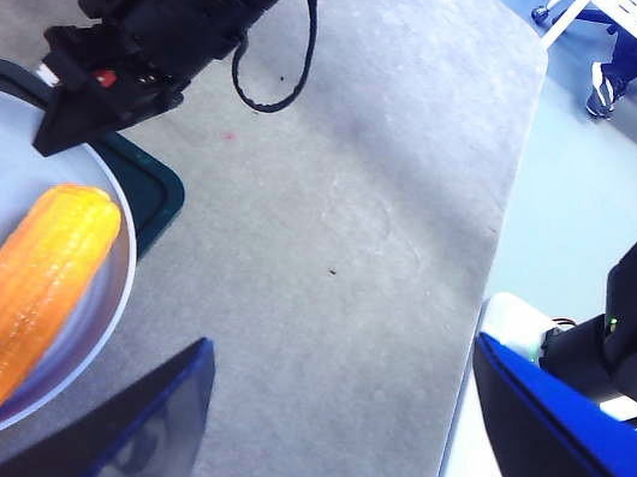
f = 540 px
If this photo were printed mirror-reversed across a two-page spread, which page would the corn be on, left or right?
right
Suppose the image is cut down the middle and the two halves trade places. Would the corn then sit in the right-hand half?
yes
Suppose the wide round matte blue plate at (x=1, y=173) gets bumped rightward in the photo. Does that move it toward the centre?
yes
